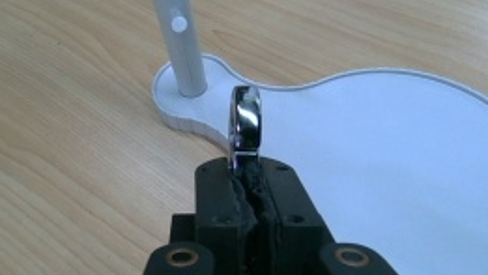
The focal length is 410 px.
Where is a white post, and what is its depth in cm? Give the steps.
Location: (184, 42)
Edges: (160, 22), (191, 13)
Span in the image = sqrt((191 - 160)**2 + (22 - 13)**2) = 32 px
Actual span ~ 1.8 cm
Depth = focal length * actual span / span in the image = 410 * 1.8 / 32 = 23.1 cm
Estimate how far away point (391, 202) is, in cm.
22.6
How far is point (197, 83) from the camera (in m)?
0.270
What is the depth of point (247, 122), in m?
0.105
